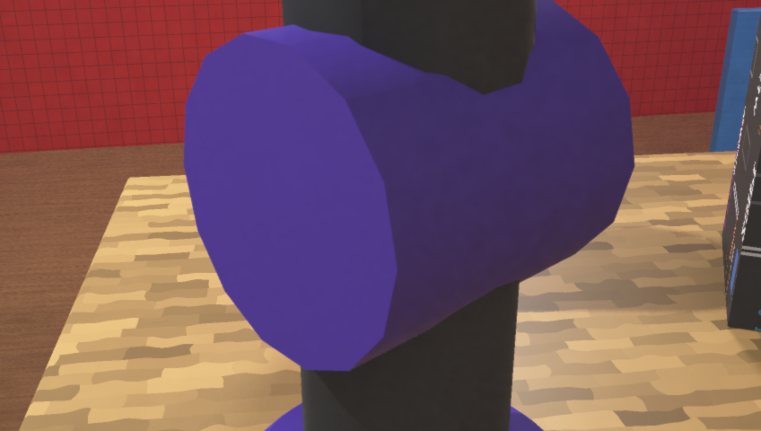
| the surface at (231, 342) observed depth (mm) | 352 |
| the surface at (315, 323) observed depth (mm) | 172 |
| the surface at (744, 288) observed depth (mm) | 353 |
| the surface at (644, 271) observed depth (mm) | 410 |
| the surface at (526, 224) observed depth (mm) | 172 |
